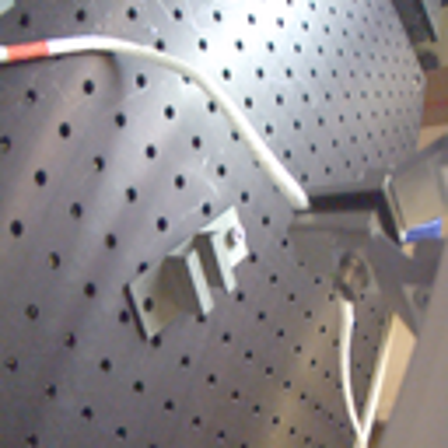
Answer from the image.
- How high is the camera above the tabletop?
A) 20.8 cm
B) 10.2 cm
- A
